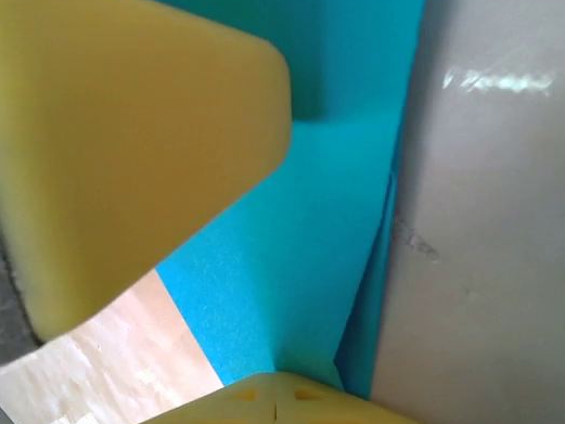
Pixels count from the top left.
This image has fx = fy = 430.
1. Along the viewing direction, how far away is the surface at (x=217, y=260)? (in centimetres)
That's 9.1 centimetres.
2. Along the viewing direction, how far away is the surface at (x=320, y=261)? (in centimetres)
That's 7.4 centimetres.
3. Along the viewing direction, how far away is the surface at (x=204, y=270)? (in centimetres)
That's 9.5 centimetres.
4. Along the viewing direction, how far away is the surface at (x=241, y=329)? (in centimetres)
That's 9.3 centimetres.
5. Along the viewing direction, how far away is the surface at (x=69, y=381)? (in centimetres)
That's 17.4 centimetres.
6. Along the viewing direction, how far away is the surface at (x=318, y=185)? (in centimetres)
That's 7.1 centimetres.
